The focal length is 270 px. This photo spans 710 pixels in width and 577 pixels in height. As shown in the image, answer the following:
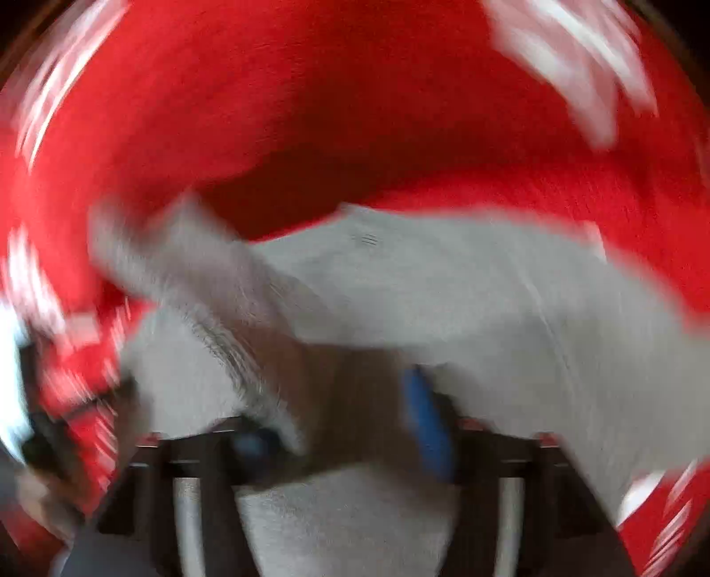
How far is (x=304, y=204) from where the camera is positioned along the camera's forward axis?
7.68 inches

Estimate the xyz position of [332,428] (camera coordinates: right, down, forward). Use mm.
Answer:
(-10, 78, 155)

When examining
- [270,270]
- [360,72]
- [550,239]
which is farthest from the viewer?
[270,270]

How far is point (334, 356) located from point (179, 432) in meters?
0.159

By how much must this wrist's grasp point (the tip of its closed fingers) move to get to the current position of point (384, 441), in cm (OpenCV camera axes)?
(1.9, 4.5, 1.5)

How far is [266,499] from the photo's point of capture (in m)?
0.149

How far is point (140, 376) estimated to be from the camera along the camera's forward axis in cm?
22.0

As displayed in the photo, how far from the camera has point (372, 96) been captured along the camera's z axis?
126 mm

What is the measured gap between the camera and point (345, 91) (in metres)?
0.121

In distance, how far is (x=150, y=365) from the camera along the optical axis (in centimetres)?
22.0

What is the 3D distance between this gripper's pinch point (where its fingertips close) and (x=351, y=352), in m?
0.039

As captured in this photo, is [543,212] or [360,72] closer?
[360,72]

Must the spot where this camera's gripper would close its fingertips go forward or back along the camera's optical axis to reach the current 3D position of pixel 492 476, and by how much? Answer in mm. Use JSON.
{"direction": "back", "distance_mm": 74}

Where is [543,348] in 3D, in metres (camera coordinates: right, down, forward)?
(0.120, 0.029, 0.136)

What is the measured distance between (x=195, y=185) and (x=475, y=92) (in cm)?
19.6

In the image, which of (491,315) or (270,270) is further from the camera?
(270,270)

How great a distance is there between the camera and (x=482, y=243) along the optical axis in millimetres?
167

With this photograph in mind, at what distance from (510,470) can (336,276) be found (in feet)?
0.513

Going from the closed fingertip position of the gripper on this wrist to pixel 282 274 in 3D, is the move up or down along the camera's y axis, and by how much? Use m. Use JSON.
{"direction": "up", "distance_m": 0.057}

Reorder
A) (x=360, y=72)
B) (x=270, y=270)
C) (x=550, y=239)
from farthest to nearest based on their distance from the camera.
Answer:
(x=270, y=270) → (x=550, y=239) → (x=360, y=72)

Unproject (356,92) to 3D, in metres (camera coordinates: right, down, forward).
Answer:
(0.004, -0.118, 0.122)

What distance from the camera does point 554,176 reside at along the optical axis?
0.519 feet

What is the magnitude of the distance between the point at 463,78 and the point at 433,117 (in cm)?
3.5

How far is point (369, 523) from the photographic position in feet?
0.420

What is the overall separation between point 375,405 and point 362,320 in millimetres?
54

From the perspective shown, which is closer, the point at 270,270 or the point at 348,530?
the point at 348,530

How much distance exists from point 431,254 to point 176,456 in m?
0.177
